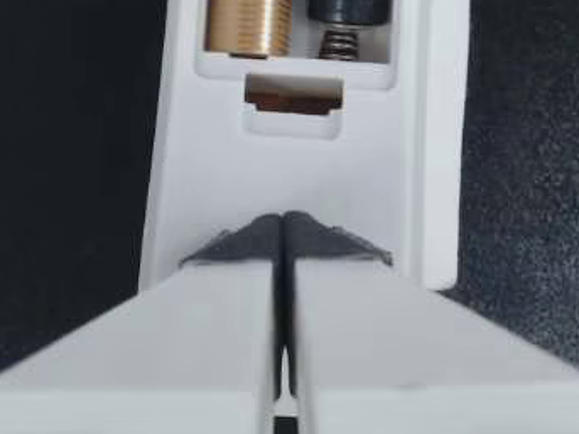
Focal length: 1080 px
The distance from the camera to the spot at pixel (211, 19) is 6.2 inches.
The Euclidean distance from the spot at pixel (140, 103) to the spot at pixel (245, 12) measures 1.4 inches.
Of the spot at pixel (245, 12) and the spot at pixel (90, 193), the lower depth value goes to the spot at pixel (245, 12).
Looking through the camera, the spot at pixel (63, 21) is about 7.4 inches away.
From where the picture was taken, the spot at pixel (97, 306) is about 7.3 inches away.
The distance from the camera to the spot at pixel (48, 272) is 7.3 inches.
